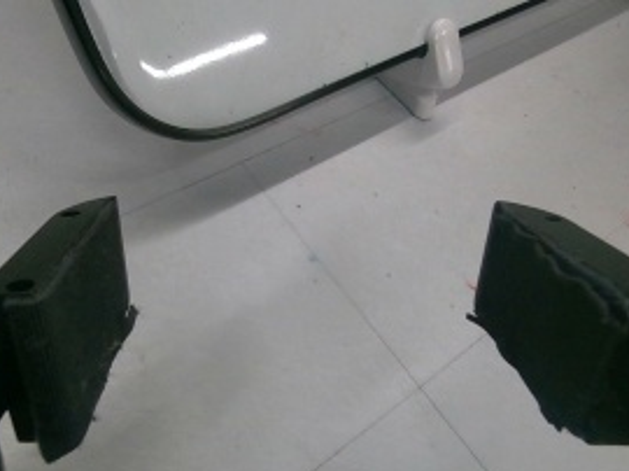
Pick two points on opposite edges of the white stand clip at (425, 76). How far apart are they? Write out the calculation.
Actual span ≈ 2.9 cm
Endpoints: (401, 101), (461, 42)
Apparent span = √((461 − 401)² + (101 − 42)²) = 84 px
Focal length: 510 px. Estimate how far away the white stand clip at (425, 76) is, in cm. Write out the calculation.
Distance = focal length × actual span ÷ apparent span = 510 × 2.9 ÷ 84 = 17.6 cm
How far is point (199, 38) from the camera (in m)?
0.130
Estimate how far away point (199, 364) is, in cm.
13.9
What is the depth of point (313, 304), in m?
0.153
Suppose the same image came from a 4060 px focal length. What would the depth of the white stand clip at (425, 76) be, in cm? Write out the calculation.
Distance = focal length × actual span ÷ apparent span = 4060 × 2.9 ÷ 84 = 140.2 cm
